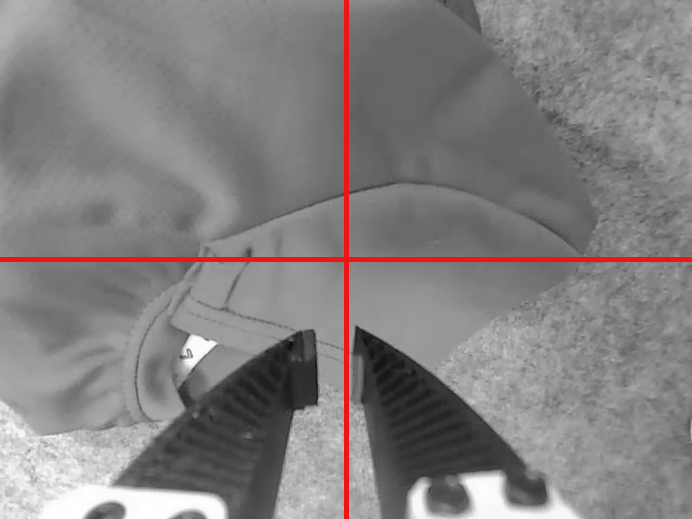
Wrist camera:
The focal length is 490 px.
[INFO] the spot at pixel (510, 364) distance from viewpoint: 19.5 cm
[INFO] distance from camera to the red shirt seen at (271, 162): 11.0 cm
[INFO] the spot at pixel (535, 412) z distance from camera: 20.1 cm
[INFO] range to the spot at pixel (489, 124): 14.5 cm
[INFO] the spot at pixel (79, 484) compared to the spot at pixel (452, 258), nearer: the spot at pixel (452, 258)
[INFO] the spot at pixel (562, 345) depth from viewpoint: 19.3 cm
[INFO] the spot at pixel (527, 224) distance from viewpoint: 16.0 cm
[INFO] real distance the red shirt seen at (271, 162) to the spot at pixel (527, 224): 9.1 cm
